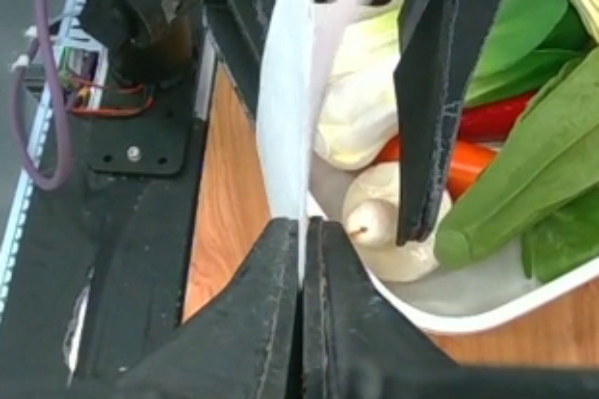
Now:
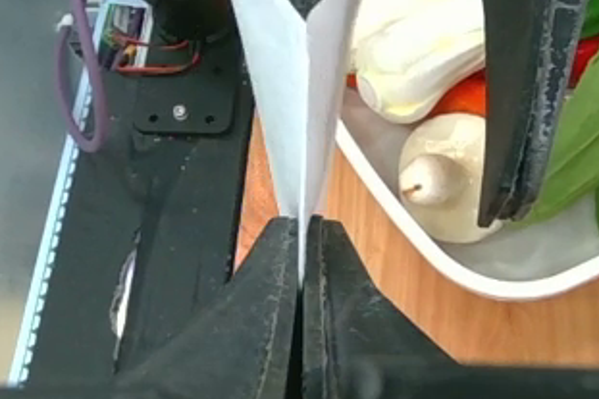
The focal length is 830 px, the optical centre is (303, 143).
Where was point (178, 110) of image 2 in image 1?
[132, 151]
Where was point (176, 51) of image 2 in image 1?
[131, 94]
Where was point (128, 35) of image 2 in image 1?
[82, 77]
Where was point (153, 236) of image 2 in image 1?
[106, 272]
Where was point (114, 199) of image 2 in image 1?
[68, 236]
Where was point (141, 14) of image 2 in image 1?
[95, 57]
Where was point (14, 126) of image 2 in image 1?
out of view
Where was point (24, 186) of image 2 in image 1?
out of view
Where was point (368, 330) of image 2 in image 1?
on the gripper
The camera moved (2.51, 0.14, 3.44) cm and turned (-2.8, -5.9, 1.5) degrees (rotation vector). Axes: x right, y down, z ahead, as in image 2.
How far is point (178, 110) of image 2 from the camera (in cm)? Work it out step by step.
Match in image 1: (132, 151)
Lens distortion: small
With the camera's turn undone = (132, 151) rotated by (2.8, 5.9, -1.5) degrees = (219, 114)
Parallax in x = 219 - 178 = 41 px
Pixels from centre = 219 - 303 = -84 px
Depth = (focal length × move right - pixels from centre × move ahead) / parallax = (830 × 2.51 - (-84) × 3.44) / 41 = (2083.3 - (-288.96)) / 41 = 2372.26 / 41 = 57.9 cm
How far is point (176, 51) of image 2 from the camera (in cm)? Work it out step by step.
Match in image 1: (131, 94)
Lens distortion: small
With the camera's turn undone = (131, 94) rotated by (2.8, 5.9, -1.5) degrees = (216, 58)
Parallax in x = 216 - 176 = 40 px
Pixels from centre = 216 - 303 = -87 px
Depth = (focal length × move right - pixels from centre × move ahead) / parallax = (830 × 2.51 - (-87) × 3.44) / 40 = (2083.3 - (-299.28)) / 40 = 2382.58 / 40 = 59.6 cm
